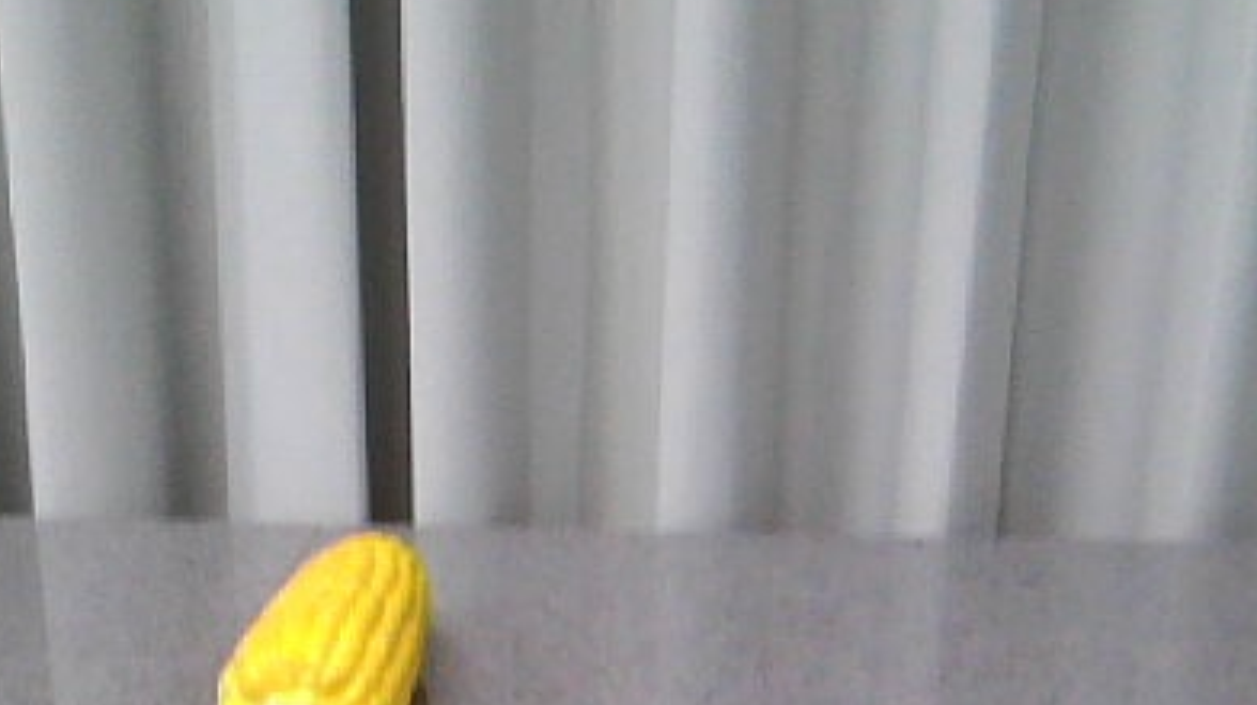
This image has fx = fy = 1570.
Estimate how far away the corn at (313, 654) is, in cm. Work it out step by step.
True span ≈ 5.2 cm
Opposite edges: (248, 628), (415, 695)
Apparent span = √((415 − 248)² + (695 − 628)²) = 180 px
Distance from the camera = focal length × true span ÷ apparent span = 1570 × 5.2 ÷ 180 = 45.4 cm
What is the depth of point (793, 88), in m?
0.673
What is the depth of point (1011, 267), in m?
0.695
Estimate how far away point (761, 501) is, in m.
0.732
